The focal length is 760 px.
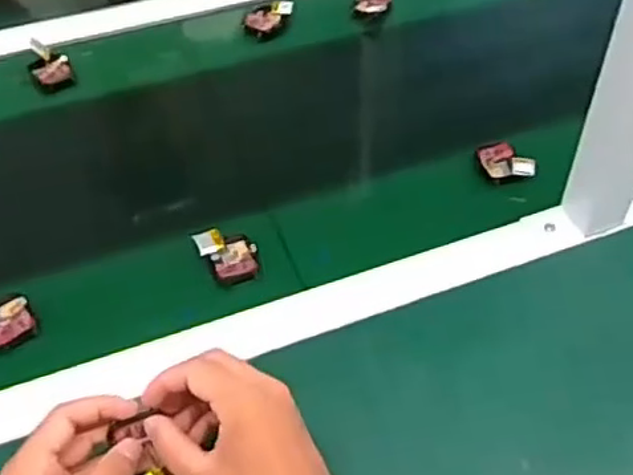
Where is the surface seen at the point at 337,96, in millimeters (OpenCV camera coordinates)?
(36, -225, 1218)

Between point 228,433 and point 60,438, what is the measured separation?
9.8 centimetres

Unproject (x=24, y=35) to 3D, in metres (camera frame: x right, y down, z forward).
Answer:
(-0.283, -0.198, 0.771)

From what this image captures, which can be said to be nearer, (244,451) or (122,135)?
(244,451)

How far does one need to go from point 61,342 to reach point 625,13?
0.457m

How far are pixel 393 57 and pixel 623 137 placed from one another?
44.7 cm

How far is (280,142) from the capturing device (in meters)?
1.252

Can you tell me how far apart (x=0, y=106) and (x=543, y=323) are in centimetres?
54.5

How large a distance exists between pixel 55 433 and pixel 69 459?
2.8 cm

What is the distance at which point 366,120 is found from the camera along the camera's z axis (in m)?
1.020

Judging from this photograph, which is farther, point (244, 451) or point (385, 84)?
point (385, 84)

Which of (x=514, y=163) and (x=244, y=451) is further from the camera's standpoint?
(x=514, y=163)

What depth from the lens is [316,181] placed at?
126.2cm

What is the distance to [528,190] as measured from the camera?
659 mm

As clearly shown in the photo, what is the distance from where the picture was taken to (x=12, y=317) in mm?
578

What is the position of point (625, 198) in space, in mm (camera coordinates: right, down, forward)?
(243, -31, 583)

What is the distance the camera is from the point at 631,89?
1.686 feet

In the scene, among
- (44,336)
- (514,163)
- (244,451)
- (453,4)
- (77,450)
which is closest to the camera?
(244,451)

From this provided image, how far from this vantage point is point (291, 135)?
1248mm

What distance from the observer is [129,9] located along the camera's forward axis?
0.833 m

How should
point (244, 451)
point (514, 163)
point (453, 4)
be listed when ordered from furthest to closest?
point (453, 4), point (514, 163), point (244, 451)

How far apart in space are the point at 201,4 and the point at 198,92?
1.285ft

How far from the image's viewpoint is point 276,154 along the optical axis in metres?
1.259
